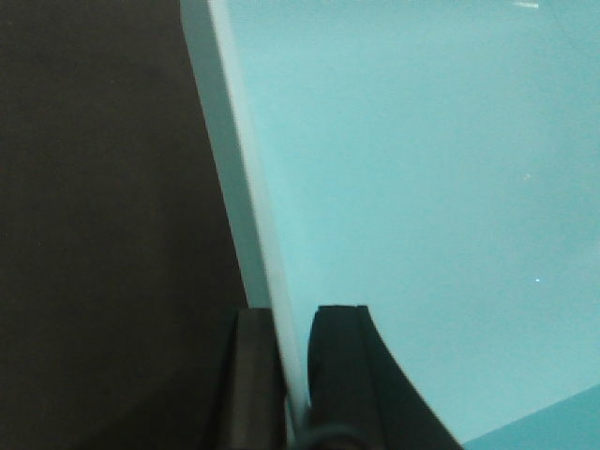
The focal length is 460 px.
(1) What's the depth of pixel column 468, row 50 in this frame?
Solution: 9.1 inches.
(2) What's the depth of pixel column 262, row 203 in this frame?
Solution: 4.4 inches.
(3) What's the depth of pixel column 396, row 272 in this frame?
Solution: 8.1 inches.
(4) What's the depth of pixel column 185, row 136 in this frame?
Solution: 20.9 inches.
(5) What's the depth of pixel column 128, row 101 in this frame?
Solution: 20.6 inches.
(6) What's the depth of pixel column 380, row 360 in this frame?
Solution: 3.5 inches.
